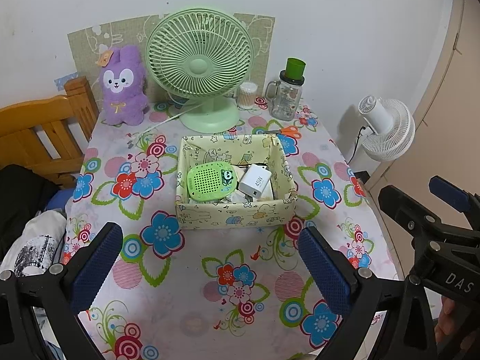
> Centered and lined up on top of the green desk fan, would the white charger block at pixel (255, 179) extend past both ends of it?
no
> If a push sent the green desk fan sliding away from the green lid, which direction would it head from the camera's viewpoint, right or left?
left
> To stop the green lid from being pushed sideways into the green desk fan, which side of the green lid should a stopper go on, right or left, as the camera sees it?
left
> In a largest-first ranking, would it be wrong to place the white charger block at pixel (255, 179) ahead of the green desk fan?
yes
